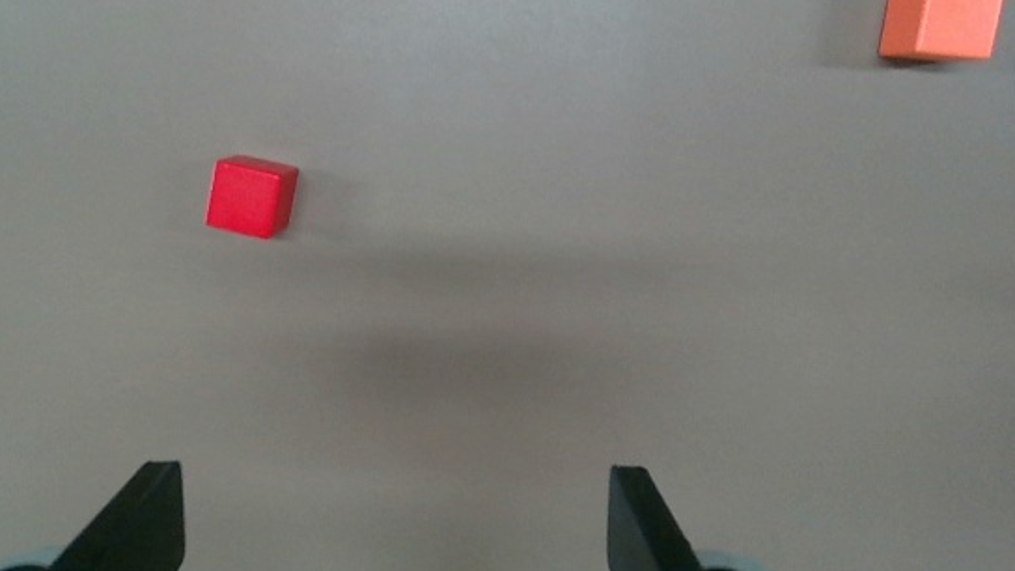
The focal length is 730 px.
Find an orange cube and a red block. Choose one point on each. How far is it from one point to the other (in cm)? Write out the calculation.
Orange cube: pixel (941, 21), depth: about 46.9 cm
Red block: pixel (252, 196), depth: about 50.9 cm
Difference across the image: about 47.4 cm
Depth difference = 50.9 - 46.9 = 4.0 cm
Straight-line distance = sqrt(difference across the image^2 + depth difference^2) = sqrt(47.4^2 + 4.0^2) = 47.6 cm
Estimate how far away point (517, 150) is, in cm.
54.3
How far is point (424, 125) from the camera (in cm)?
54.4
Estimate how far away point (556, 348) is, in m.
0.565
